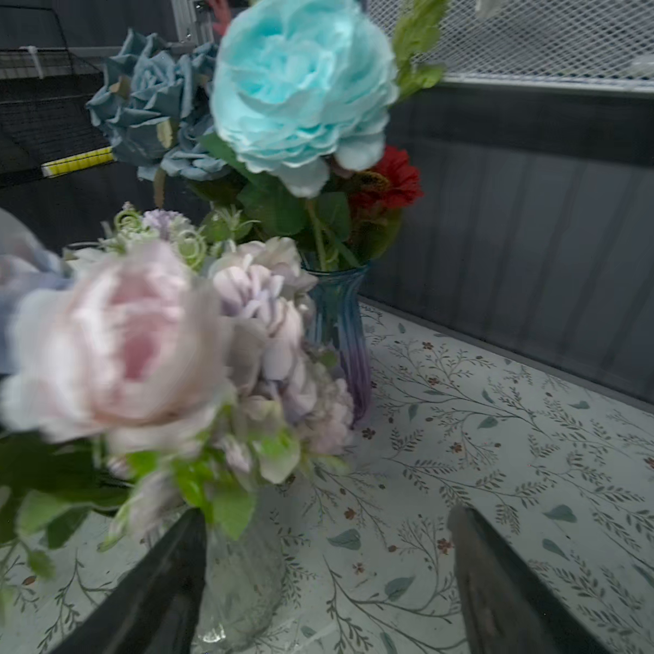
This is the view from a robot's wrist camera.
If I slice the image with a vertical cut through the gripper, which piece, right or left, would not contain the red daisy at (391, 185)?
left
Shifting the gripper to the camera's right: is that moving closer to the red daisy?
yes
